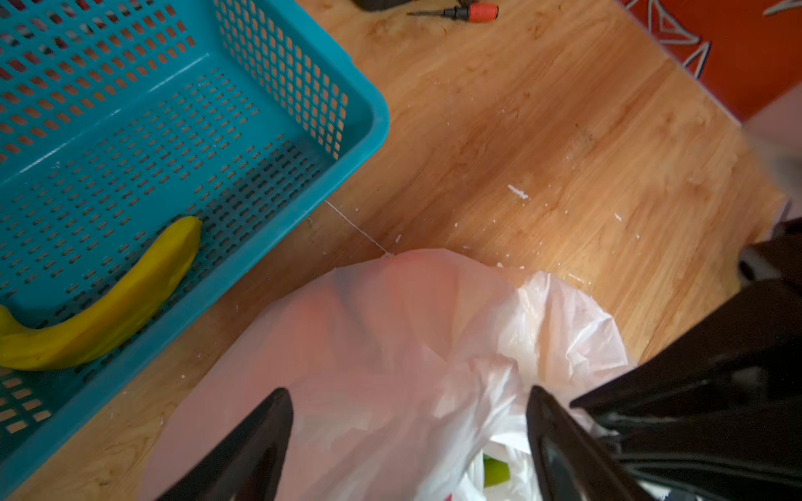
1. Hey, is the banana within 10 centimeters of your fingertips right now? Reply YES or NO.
NO
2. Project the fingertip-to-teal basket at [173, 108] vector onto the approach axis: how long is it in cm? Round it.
25
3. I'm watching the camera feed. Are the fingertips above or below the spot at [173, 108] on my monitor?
below
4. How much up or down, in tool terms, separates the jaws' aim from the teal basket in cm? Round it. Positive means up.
7
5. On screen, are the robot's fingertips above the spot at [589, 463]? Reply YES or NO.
YES
